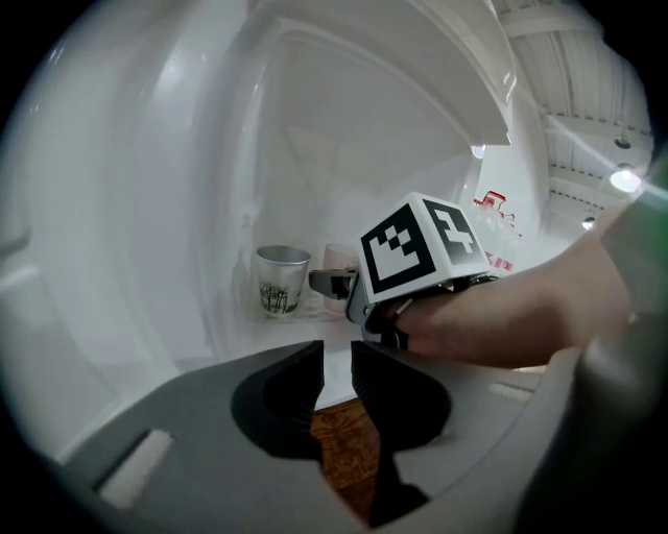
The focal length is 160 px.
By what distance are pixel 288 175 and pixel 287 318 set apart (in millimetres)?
224

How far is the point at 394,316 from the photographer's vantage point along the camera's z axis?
12.7 centimetres

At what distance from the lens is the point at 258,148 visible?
188 millimetres

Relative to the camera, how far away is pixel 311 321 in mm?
229

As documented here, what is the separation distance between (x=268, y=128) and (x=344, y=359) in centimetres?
35.1

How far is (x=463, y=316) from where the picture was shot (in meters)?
0.09

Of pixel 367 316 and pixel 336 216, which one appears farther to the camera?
pixel 336 216

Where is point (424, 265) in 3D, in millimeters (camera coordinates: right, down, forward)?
(57, 0, 93)

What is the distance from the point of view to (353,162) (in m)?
0.25

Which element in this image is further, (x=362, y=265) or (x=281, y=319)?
(x=281, y=319)

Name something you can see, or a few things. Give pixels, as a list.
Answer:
- brown wood floor [339, 422]

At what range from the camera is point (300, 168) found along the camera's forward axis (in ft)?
0.75

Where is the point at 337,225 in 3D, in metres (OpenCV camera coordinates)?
(0.003, -0.077, 0.298)

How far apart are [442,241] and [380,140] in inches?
10.80

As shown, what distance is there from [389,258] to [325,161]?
0.22m

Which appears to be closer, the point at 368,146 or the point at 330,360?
the point at 330,360

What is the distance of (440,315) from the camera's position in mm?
102

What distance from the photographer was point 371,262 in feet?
0.42
